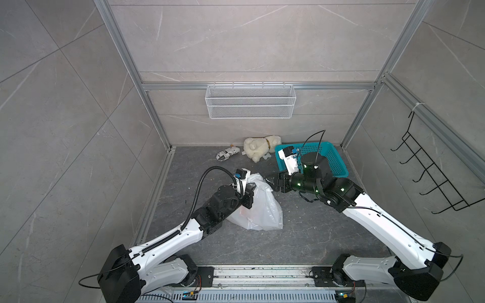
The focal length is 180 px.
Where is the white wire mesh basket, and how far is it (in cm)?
(258, 104), 95.7 cm
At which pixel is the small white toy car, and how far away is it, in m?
(223, 155), 1.130 m
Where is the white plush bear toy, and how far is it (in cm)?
(255, 148), 106.5 cm
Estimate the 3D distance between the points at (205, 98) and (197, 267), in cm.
71.1
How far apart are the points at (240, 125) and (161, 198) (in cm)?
61.7
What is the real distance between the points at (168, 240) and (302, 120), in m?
0.953
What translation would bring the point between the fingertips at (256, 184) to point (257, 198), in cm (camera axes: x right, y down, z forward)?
0.5, 6.2, 1.8
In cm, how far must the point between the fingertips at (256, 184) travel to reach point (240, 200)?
12.3
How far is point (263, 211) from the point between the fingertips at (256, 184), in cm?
13.7
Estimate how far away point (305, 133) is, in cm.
119.4
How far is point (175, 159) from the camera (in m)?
1.168
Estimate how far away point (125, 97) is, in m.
0.846
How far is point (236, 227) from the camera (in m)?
0.884
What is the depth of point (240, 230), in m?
0.874
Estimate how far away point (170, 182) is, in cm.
105.9
